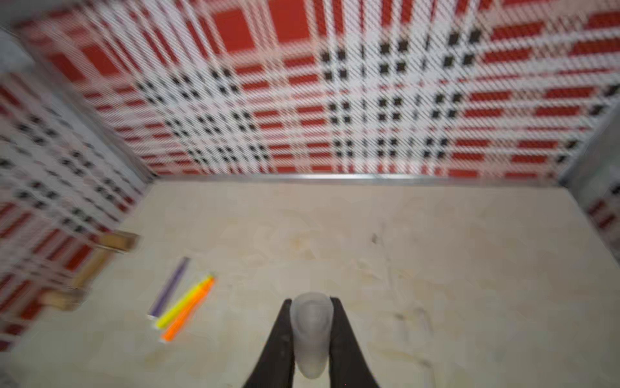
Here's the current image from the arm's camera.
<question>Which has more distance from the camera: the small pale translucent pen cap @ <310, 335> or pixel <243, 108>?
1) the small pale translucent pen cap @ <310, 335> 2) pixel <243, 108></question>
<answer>2</answer>
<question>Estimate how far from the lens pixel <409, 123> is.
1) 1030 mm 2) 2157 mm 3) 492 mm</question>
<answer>3</answer>
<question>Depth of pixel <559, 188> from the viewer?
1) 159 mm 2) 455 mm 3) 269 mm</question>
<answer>2</answer>
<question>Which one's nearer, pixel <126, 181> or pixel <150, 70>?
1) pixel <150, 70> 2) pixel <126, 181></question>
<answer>1</answer>
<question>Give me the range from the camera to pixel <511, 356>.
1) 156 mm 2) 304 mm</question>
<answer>2</answer>
